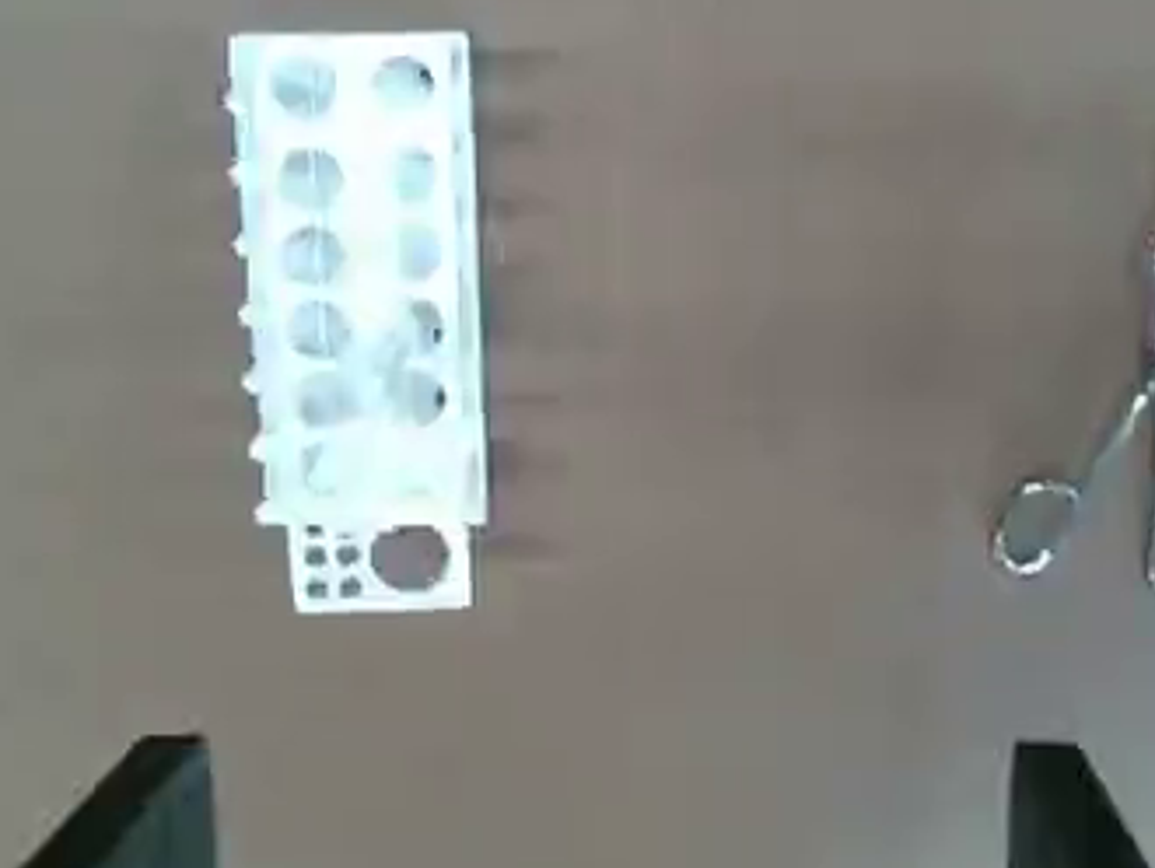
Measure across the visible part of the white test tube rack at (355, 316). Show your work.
Physical size ≈ 22.3 cm
Edges: (346, 32), (372, 609)
Size in pixels = √((372 − 346)² + (609 − 32)²) = 578 px
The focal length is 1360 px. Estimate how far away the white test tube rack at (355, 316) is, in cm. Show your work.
Depth = focal length × physical size / size in pixels = 1360 × 22.3 / 578 = 52.5 cm
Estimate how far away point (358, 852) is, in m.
0.67
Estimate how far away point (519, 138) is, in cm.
59.4
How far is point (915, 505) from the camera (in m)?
0.65
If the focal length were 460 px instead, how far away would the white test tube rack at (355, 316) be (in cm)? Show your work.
Depth = focal length × physical size / size in pixels = 460 × 22.3 / 578 = 17.7 cm
